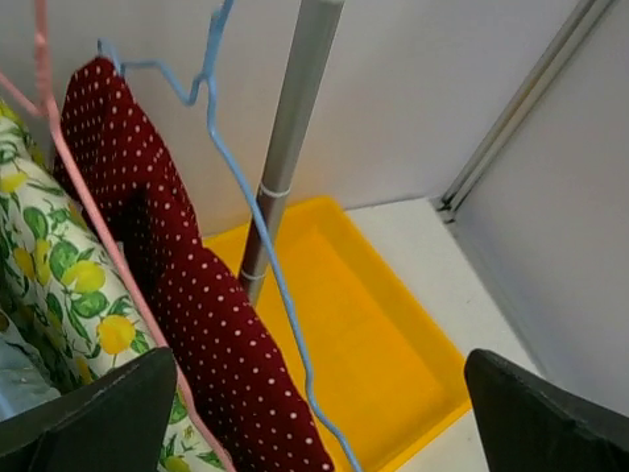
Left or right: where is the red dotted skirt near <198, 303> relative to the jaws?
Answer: Left
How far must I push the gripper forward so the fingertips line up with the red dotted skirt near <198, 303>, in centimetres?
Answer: 11.1 centimetres
